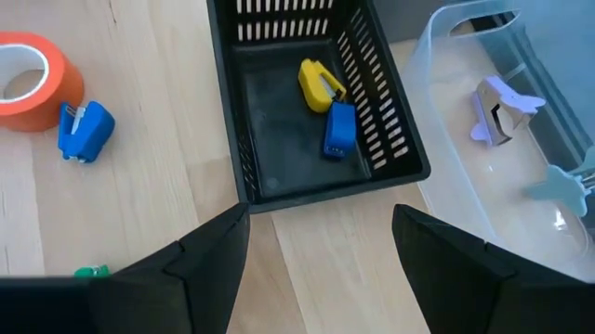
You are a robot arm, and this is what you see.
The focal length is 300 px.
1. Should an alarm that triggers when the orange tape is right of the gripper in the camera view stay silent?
yes
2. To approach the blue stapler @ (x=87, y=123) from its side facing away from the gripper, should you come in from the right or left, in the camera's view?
left
